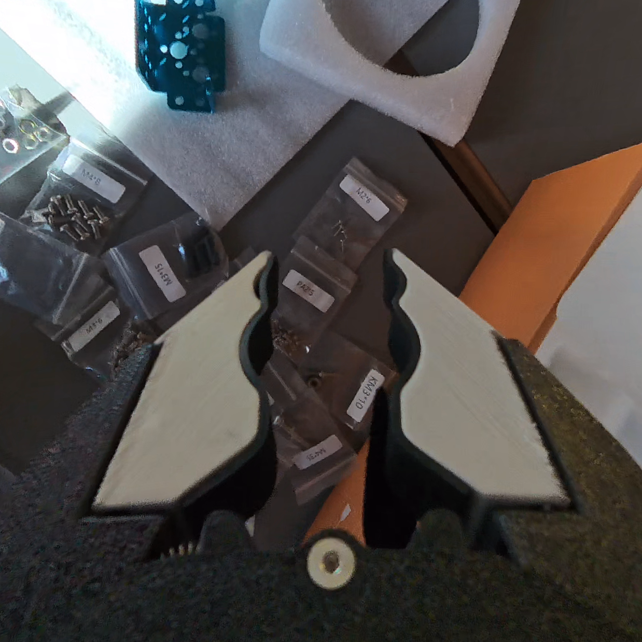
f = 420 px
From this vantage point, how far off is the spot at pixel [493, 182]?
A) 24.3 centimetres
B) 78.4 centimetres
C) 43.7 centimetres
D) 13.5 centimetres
A)
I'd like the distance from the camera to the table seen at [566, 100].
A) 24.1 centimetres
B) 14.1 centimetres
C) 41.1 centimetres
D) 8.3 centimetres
A)
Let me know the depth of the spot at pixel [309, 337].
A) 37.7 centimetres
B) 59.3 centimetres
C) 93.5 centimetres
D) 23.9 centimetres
D)
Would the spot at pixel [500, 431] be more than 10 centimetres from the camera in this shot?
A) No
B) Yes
A)
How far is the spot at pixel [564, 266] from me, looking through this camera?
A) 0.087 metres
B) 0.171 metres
B)
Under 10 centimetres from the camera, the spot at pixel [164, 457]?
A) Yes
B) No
A)
